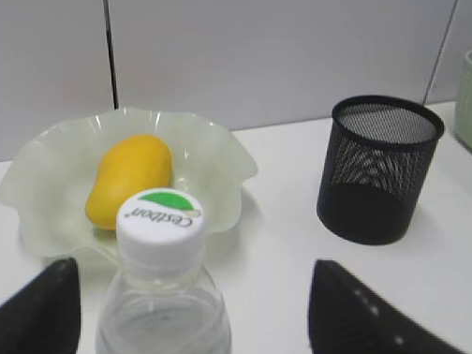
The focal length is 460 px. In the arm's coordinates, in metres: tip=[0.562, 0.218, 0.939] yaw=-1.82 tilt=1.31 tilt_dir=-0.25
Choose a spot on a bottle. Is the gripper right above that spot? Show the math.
Bottle: pixel (162, 344)
Going straight down, the gripper lands: below the image
Offset right in the image ≈ -0.009 m
Offset up in the image ≈ 0.023 m
Image right, in the arm's axes = (cos(yaw), sin(yaw)) = (cos(-1.82), sin(-1.82)) = (-0.247, -0.969)
Image up, in the arm's axes = (-sin(yaw), cos(yaw)) = (0.969, -0.247)
Move = offset right * image right + offset up * image up = -0.009 * (-0.247, -0.969) + 0.023 * (0.969, -0.247) = (0.025, 0.003) m
Target = tip + move = (0.562, 0.218) + (0.025, 0.003) = (0.587, 0.221) m
Distance to move = sqrt(0.025^2 + 0.003^2) = 0.025 m
Lined up (within 0.02 m)? 0.025 >= 0.02, so no
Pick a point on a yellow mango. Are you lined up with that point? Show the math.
Yellow mango: pixel (138, 164)
Going straight down, the gripper lands: below the image
Offset right in the image ≈ -0.040 m
Offset up in the image ≈ 0.244 m
Image right, in the arm's axes = (cos(yaw), sin(yaw)) = (cos(-1.82), sin(-1.82)) = (-0.247, -0.969)
Image up, in the arm's axes = (-sin(yaw), cos(yaw)) = (0.969, -0.247)
Move = offset right * image right + offset up * image up = -0.040 * (-0.247, -0.969) + 0.244 * (0.969, -0.247) = (0.246, -0.022) m
Target = tip + move = (0.562, 0.218) + (0.246, -0.022) = (0.808, 0.196) m
Distance to move = sqrt(0.246^2 + (-0.022)^2) = 0.247 m
Lined up (within 0.02 m)? 0.247 >= 0.02, so no
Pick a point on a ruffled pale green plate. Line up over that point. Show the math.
Ruffled pale green plate: pixel (48, 181)
Going straight down, the gripper lands: below the image
Offset right in the image ≈ -0.123 m
Offset up in the image ≈ 0.251 m
Image right, in the arm's axes = (cos(yaw), sin(yaw)) = (cos(-1.82), sin(-1.82)) = (-0.247, -0.969)
Image up, in the arm's axes = (-sin(yaw), cos(yaw)) = (0.969, -0.247)
Move = offset right * image right + offset up * image up = -0.123 * (-0.247, -0.969) + 0.251 * (0.969, -0.247) = (0.274, 0.057) m
Target = tip + move = (0.562, 0.218) + (0.274, 0.057) = (0.836, 0.275) m
Distance to move = sqrt(0.274^2 + 0.057^2) = 0.280 m
Lined up to begin with (within 0.02 m)? 0.280 >= 0.02, so no
